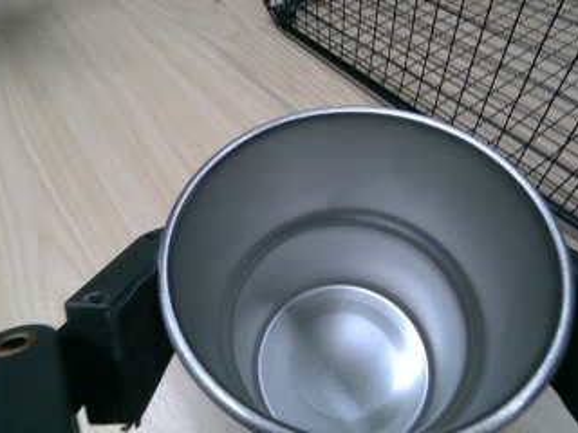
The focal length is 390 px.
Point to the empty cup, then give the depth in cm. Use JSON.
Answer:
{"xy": [365, 298], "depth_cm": 11.9}

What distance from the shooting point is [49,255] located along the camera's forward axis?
19.7cm

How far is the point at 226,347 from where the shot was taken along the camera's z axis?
91mm

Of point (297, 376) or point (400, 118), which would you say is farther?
point (297, 376)

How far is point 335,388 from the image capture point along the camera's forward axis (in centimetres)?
10.3

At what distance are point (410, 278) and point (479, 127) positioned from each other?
0.508 feet

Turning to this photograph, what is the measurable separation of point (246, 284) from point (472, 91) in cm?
21.2

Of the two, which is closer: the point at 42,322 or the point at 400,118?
the point at 400,118

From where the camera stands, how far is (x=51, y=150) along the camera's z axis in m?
0.244

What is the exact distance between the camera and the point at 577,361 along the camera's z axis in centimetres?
6.3

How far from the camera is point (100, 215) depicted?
209 millimetres

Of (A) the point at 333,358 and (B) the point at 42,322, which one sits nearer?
(A) the point at 333,358

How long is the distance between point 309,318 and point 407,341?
29mm

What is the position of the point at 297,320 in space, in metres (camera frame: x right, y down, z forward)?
(0.003, 0.031, 0.117)

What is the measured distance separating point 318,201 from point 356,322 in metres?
0.039

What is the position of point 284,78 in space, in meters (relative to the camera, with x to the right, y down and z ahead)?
(-0.003, -0.094, 0.268)

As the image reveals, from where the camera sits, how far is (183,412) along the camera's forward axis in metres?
0.147

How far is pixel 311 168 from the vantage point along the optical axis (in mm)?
95
